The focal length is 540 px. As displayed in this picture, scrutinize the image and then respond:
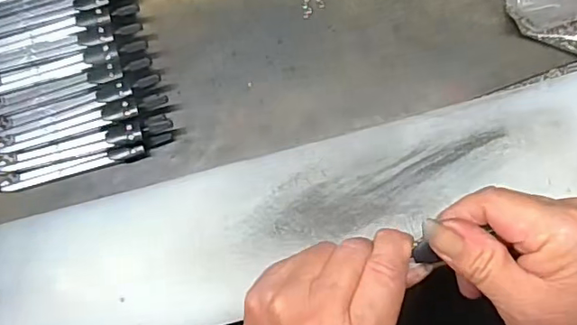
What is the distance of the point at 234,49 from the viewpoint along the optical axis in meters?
0.371

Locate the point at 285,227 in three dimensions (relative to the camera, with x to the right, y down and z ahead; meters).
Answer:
(-0.002, 0.040, 0.332)

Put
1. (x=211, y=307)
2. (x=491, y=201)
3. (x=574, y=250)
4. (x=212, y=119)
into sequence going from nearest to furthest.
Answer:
(x=574, y=250), (x=491, y=201), (x=211, y=307), (x=212, y=119)

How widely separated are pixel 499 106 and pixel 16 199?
31.4 centimetres

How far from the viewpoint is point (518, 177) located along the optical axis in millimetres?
328

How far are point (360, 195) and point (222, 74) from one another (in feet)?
0.405

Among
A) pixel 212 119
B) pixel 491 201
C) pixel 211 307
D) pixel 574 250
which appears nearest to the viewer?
pixel 574 250

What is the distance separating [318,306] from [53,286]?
0.594 feet

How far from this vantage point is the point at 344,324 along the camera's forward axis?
0.229m

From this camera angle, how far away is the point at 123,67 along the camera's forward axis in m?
0.355

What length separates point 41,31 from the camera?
371 mm

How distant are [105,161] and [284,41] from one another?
5.51 inches

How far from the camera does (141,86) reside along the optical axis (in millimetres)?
352

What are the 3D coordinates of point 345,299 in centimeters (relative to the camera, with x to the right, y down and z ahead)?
(2.5, 5.9, 23.4)

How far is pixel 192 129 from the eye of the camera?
1.186 ft

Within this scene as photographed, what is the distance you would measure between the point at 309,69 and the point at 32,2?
0.630ft

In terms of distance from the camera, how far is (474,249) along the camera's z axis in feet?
0.770

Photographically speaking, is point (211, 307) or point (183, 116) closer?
point (211, 307)

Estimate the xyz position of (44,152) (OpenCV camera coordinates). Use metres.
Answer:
(-0.154, -0.007, 0.355)

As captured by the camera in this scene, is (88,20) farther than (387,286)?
Yes

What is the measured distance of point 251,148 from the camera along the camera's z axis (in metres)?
0.355

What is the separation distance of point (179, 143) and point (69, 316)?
0.398 feet

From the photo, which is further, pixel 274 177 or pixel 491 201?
pixel 274 177
